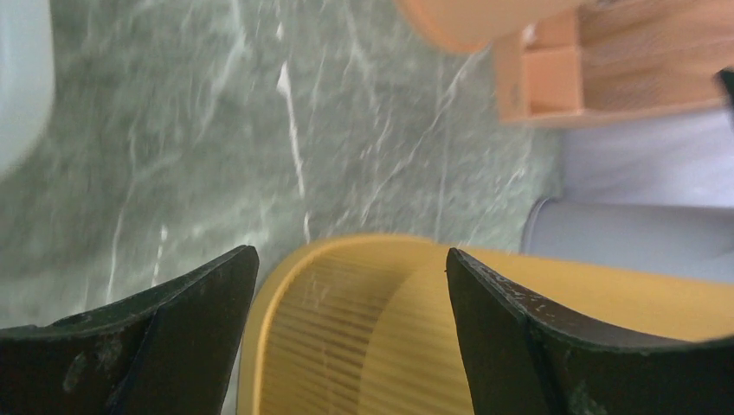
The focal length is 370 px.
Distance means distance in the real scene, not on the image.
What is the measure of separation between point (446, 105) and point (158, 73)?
0.301 meters

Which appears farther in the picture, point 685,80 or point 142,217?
point 685,80

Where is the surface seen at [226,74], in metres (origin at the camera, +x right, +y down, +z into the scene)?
(-0.092, -0.089, 0.244)

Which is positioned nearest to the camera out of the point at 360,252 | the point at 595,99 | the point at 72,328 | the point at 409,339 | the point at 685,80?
the point at 72,328

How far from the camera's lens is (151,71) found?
212 millimetres

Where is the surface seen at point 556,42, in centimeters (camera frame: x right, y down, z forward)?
(25.8, -22.7, 50.2)

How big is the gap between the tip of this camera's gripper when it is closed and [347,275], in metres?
0.092

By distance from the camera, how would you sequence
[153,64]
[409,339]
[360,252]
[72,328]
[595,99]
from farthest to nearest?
[595,99] > [360,252] > [153,64] > [409,339] > [72,328]

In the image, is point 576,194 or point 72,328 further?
point 576,194

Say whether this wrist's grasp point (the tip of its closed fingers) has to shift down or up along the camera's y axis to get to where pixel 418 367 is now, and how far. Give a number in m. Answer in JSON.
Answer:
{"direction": "down", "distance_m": 0.058}

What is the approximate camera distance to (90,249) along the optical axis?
0.191m

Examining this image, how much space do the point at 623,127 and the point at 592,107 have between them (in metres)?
0.065

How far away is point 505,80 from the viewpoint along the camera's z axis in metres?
0.501

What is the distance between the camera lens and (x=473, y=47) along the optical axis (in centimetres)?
42.7

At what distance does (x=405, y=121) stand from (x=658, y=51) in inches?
20.76

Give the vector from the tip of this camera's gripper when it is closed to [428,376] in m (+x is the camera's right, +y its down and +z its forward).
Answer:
(0.035, 0.060, 0.024)

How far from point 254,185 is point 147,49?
100mm

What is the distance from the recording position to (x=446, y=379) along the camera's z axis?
168 mm

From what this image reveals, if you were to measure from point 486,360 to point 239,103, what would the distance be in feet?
0.725

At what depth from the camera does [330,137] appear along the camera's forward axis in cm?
30.5

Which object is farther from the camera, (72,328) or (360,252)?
(360,252)

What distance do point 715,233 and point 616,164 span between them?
27.9cm

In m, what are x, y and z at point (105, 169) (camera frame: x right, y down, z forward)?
(-0.138, -0.021, 0.196)

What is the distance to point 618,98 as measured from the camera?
0.661 meters

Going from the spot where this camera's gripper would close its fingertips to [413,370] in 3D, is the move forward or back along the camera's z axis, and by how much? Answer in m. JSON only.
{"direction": "forward", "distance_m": 0.029}

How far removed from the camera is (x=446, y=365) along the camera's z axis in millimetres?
171

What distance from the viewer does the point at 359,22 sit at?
331mm
